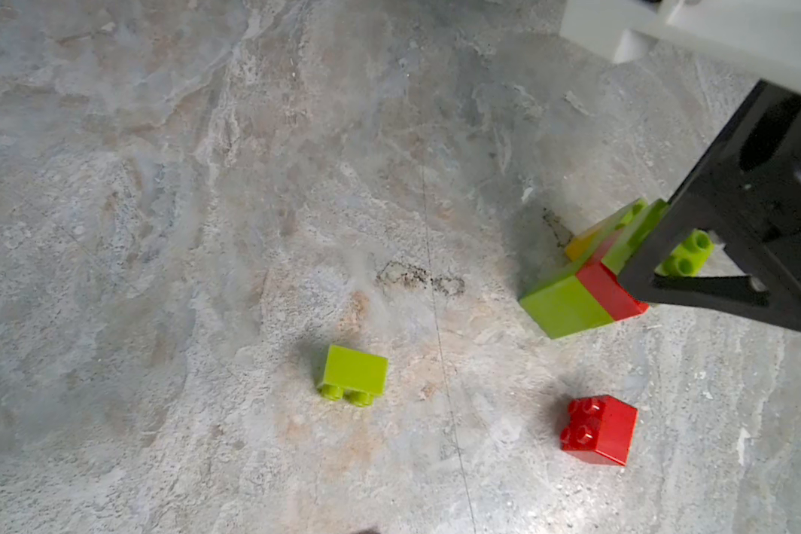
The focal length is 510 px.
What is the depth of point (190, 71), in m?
0.310
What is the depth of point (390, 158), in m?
0.322
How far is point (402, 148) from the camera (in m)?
0.325
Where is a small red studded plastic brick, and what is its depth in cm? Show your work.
Pixel: (597, 436)
Edges: (590, 461), (605, 395)
Size in pixels = sqrt((605 - 590)^2 + (461 - 395)^2) = 68 px
Real size ≈ 3.5 cm
Depth = focal length * real size / size in pixels = 510 * 3.5 / 68 = 26.2 cm
